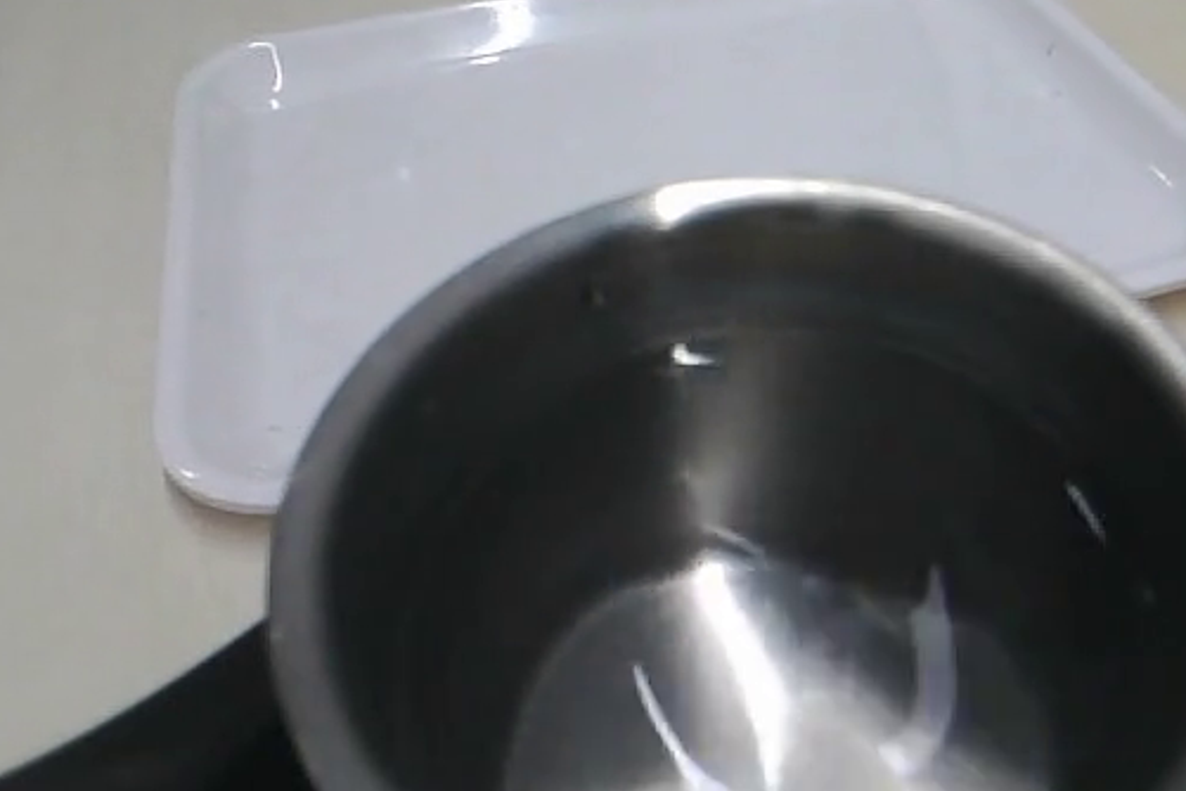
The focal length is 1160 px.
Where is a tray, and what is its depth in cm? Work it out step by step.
Pixel: (356, 157)
Endpoints: (164, 299), (1122, 64)
Size in the image = √((1122 - 164)² + (299 - 64)²) = 986 px
Physical size ≈ 26.5 cm
Depth = focal length · physical size / size in the image = 1160 · 26.5 / 986 = 31.2 cm
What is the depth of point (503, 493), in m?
0.109
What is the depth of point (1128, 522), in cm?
9.9
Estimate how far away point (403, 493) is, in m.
0.096
